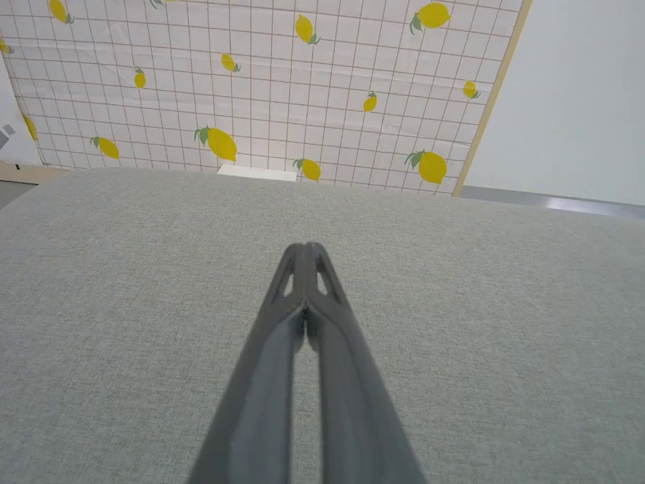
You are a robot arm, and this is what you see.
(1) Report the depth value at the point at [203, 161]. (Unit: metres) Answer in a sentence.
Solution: The depth of the point at [203, 161] is 0.946 metres.
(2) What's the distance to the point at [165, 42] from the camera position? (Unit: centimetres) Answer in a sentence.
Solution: In camera coordinates, the point at [165, 42] has a depth of 75.3 centimetres.
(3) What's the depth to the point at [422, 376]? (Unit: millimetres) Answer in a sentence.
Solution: The point at [422, 376] sits 221 millimetres from the camera.
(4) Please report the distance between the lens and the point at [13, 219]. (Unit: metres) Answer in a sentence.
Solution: Relative to the camera, the point at [13, 219] sits at a depth of 0.322 metres.
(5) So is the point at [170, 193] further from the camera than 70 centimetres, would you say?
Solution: Nope
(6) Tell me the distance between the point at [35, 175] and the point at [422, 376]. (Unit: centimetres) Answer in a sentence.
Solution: The segment joining the point at [35, 175] and the point at [422, 376] has a length of 128.4 centimetres.
